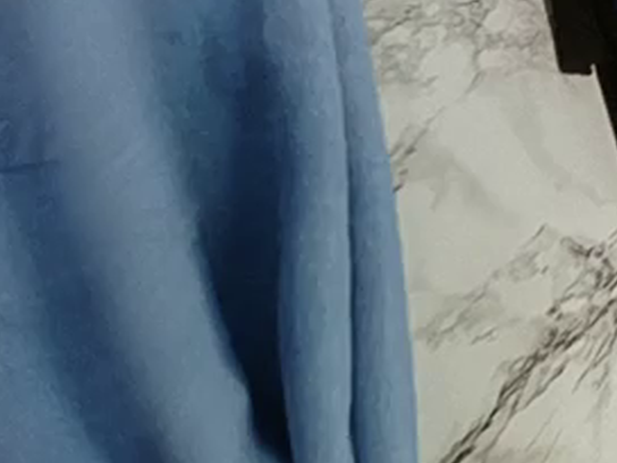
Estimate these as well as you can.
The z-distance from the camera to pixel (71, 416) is 0.15 meters.
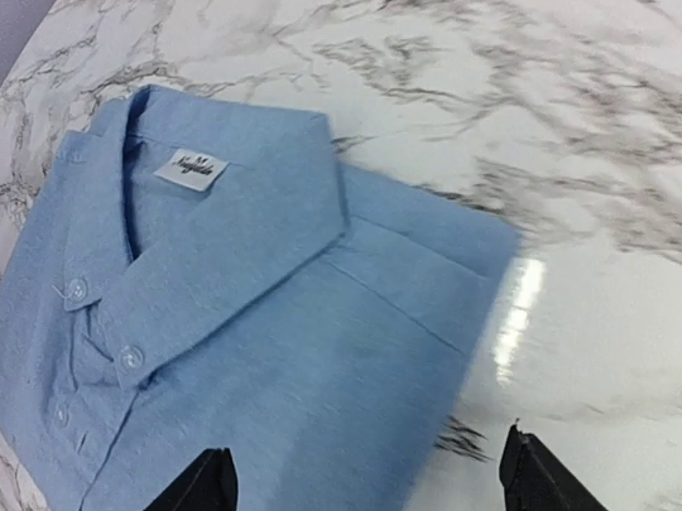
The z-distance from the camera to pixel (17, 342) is 0.20 meters.
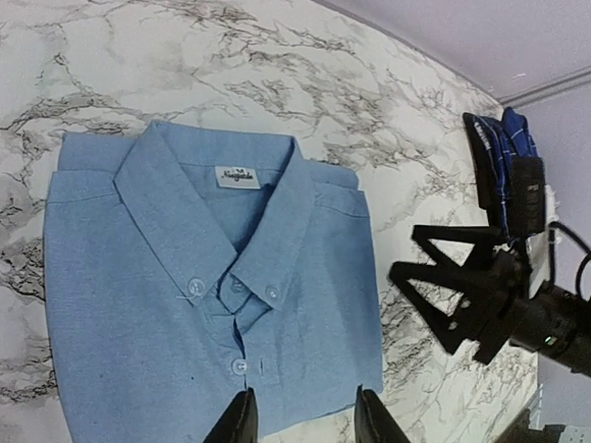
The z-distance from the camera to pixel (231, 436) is 0.07 meters.
